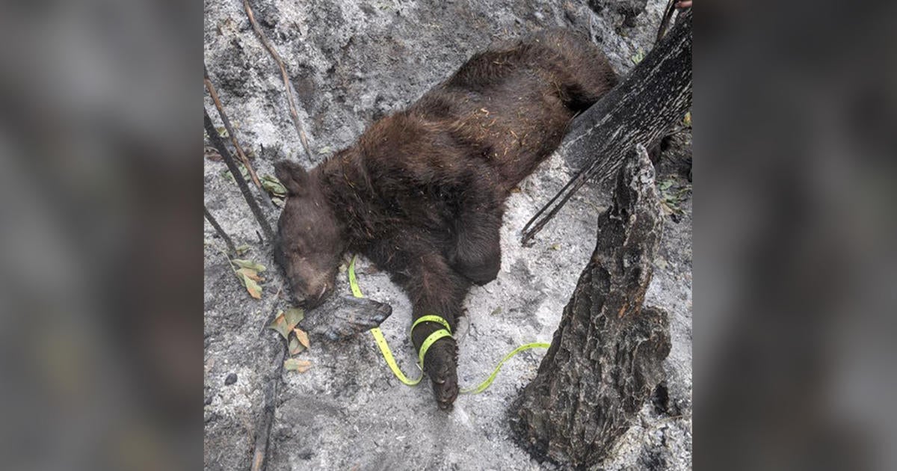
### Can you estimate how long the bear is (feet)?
3.0 feet

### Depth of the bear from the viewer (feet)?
5.3 feet

